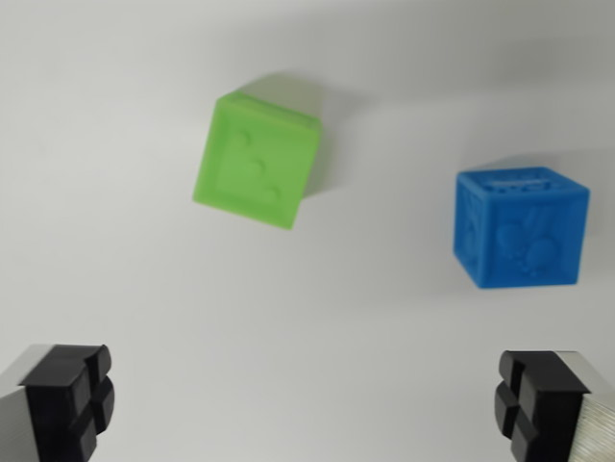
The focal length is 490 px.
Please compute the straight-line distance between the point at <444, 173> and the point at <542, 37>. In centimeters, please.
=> 9.2 centimeters
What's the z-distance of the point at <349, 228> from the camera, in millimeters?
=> 315 millimeters
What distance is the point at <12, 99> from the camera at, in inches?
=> 11.3 inches
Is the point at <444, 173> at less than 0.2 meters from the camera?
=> No
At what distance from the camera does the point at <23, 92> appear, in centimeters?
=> 28.6 centimeters
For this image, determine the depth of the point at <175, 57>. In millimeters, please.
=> 281 millimeters
